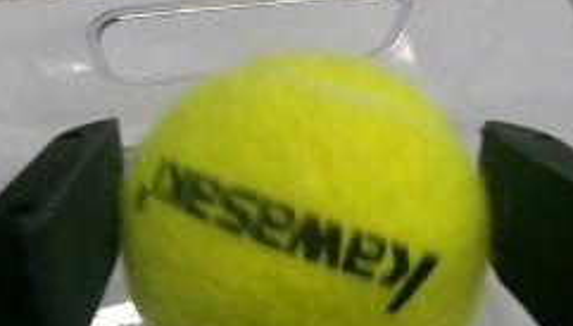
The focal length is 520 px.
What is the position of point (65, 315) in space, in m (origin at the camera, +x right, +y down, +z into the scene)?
(-0.034, 0.023, 0.076)

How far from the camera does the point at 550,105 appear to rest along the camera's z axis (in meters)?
0.213

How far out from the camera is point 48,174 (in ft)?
0.271

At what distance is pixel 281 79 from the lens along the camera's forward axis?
0.089 meters

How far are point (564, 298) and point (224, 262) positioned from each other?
5.6 cm

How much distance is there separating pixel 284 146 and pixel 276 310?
0.026m

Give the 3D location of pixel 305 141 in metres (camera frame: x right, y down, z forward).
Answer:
(0.003, -0.003, 0.083)

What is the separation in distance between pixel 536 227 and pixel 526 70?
0.148 metres

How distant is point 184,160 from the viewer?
0.283 feet

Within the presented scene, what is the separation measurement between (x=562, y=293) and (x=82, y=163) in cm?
8.3

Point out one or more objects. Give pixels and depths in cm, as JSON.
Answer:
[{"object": "tennis ball", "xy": [303, 236], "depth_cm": 7.9}]

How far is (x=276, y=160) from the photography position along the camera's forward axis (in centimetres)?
8.2

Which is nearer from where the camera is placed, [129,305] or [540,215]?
[540,215]

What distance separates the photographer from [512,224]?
98 mm

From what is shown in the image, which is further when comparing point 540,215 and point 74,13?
point 74,13

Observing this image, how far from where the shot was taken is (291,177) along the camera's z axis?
0.081 metres

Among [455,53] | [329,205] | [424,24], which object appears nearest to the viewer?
[329,205]

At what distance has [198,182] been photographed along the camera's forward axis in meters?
0.084
